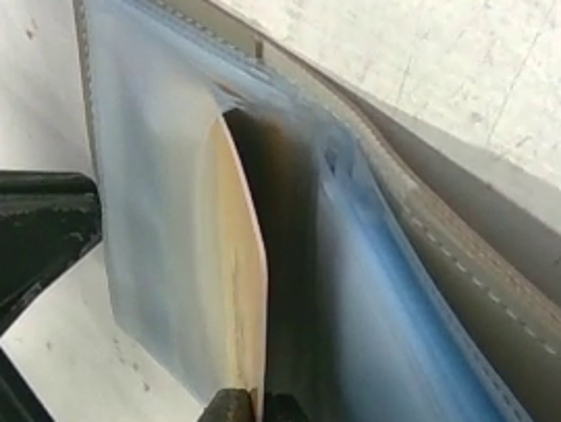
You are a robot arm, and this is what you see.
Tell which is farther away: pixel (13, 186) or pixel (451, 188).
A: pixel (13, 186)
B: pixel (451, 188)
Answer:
A: pixel (13, 186)
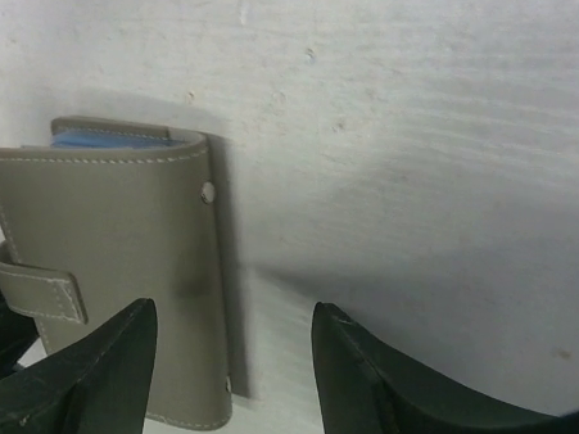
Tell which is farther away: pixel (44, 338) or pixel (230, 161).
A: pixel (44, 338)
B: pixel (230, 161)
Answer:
A: pixel (44, 338)
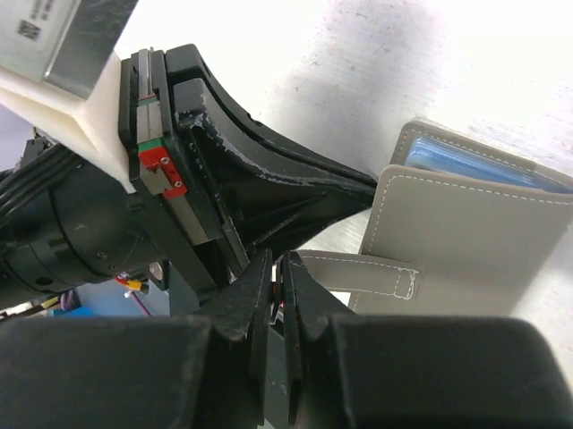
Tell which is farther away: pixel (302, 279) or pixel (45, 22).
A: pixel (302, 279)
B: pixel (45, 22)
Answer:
A: pixel (302, 279)
